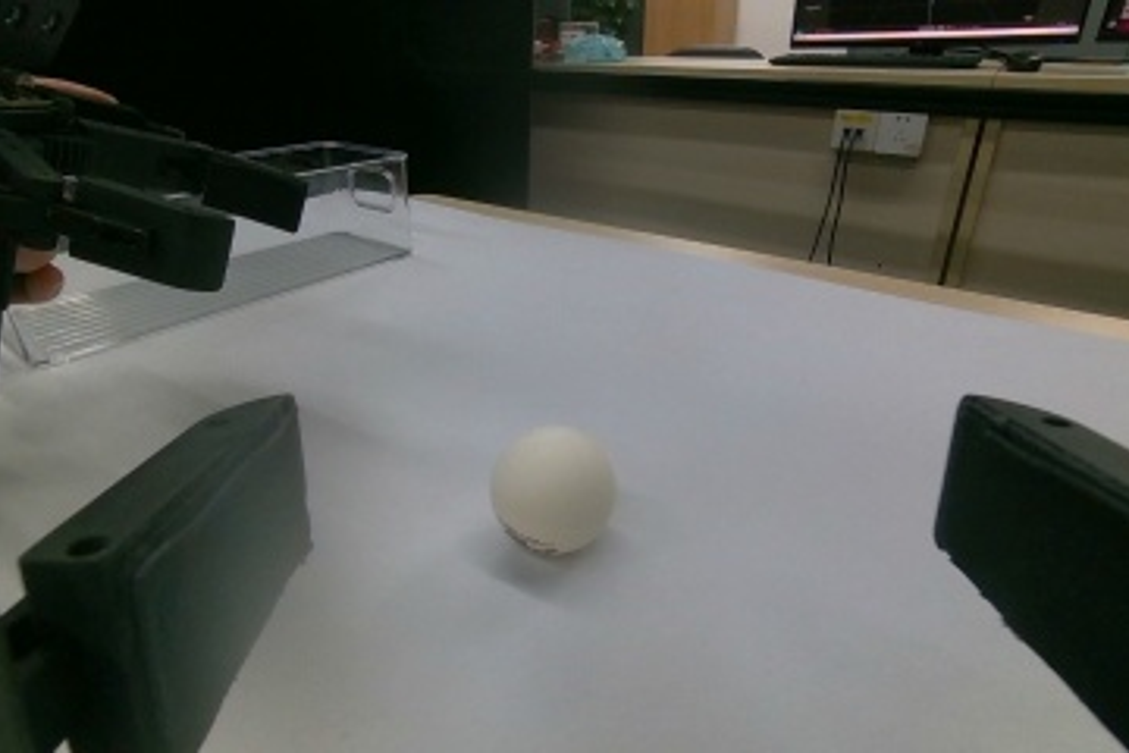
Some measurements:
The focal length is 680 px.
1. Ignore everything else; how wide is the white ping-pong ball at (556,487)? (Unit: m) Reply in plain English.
Close to 0.037m.
